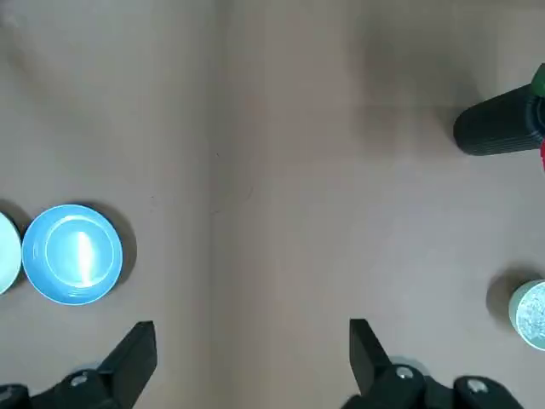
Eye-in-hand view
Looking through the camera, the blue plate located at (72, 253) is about 0.659 m away.
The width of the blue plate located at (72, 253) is 0.195 m.
